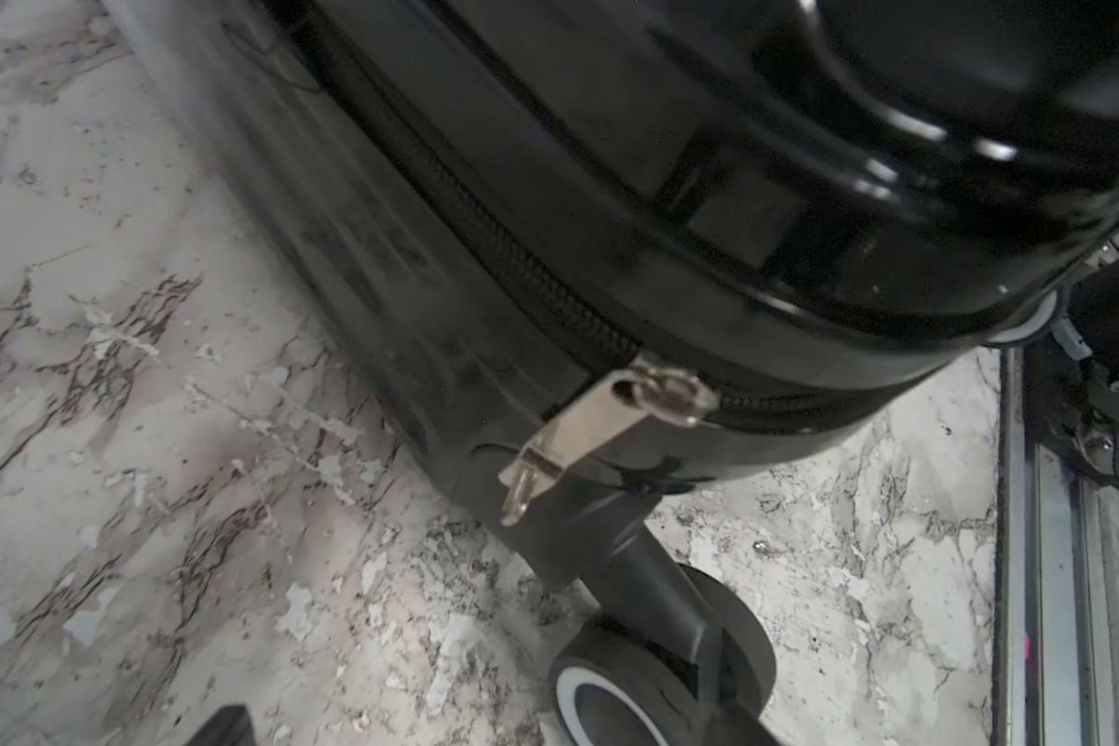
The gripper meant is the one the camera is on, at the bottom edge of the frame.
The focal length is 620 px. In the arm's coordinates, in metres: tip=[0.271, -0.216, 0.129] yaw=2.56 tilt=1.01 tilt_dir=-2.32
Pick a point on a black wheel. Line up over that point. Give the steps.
Black wheel: pixel (624, 704)
Spot straight below the gripper: (371, 742)
Offset right in the image: about 0.064 m
Offset up in the image: about 0.008 m
Image right, in the arm's axes = (cos(yaw), sin(yaw)) = (cos(2.56), sin(2.56)) = (-0.836, 0.549)
Image up, in the arm's axes = (-sin(yaw), cos(yaw)) = (-0.549, -0.836)
Move = offset right * image right + offset up * image up = 0.064 * (-0.836, 0.549) + 0.008 * (-0.549, -0.836) = (-0.058, 0.028) m
Goal = tip + move = (0.271, -0.216) + (-0.058, 0.028) = (0.213, -0.188) m
Distance to move = sqrt((-0.058)^2 + 0.028^2) = 0.064 m
Lined up already (within 0.02 m)? 0.064 >= 0.02, so no
